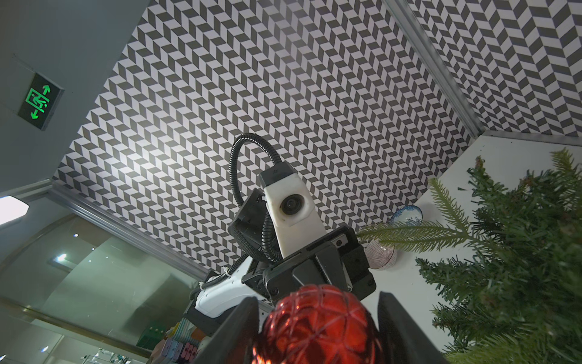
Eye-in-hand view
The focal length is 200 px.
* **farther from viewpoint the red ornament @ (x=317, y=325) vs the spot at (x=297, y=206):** The spot at (x=297, y=206).
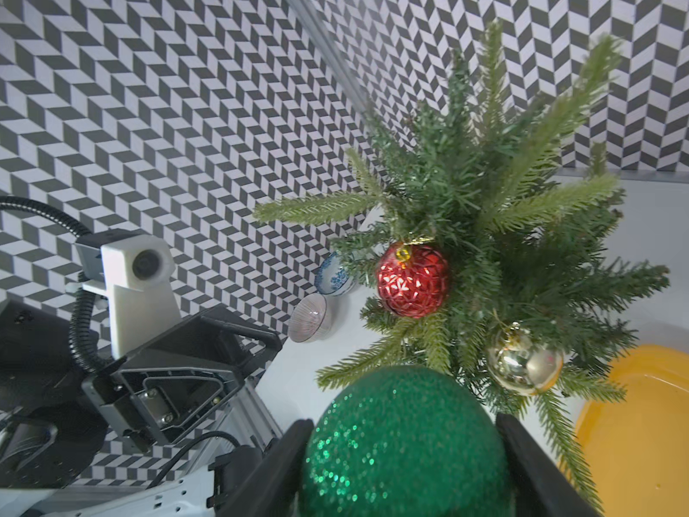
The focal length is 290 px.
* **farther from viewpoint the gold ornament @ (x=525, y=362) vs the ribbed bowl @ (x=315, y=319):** The ribbed bowl.
